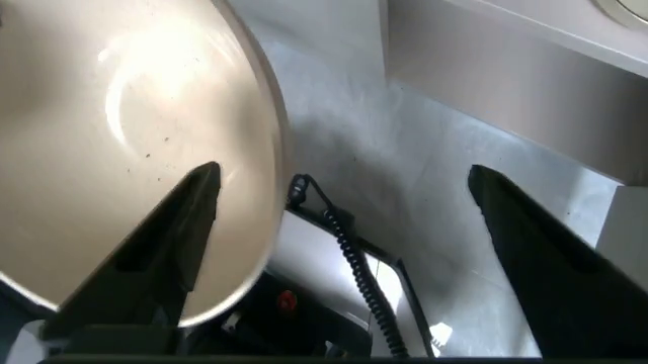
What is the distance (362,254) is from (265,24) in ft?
1.281

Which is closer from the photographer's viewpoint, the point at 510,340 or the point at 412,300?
the point at 412,300

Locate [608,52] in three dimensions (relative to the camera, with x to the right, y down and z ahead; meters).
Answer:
(0.186, -0.084, 0.214)

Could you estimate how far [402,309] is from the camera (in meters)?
0.440

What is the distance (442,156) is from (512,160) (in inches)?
4.69

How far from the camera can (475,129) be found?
1.966ft

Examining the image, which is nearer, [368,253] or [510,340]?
[368,253]

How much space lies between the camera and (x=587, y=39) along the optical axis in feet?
0.702

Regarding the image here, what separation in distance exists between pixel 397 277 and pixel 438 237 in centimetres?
23.0

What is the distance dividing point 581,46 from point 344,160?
466 millimetres

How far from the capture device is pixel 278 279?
485 mm

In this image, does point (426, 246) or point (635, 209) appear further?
point (426, 246)

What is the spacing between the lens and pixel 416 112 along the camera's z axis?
0.623 meters

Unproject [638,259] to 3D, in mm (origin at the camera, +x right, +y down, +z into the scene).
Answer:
(399, 99, 416)

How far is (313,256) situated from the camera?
0.454 m

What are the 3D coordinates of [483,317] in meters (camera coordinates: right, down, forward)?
(0.303, 0.258, 0.619)

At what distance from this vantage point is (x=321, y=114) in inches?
26.25

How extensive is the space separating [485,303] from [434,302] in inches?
3.56

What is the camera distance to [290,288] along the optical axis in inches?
18.97

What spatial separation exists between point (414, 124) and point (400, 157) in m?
0.066

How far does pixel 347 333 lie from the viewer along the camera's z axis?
1.524 feet
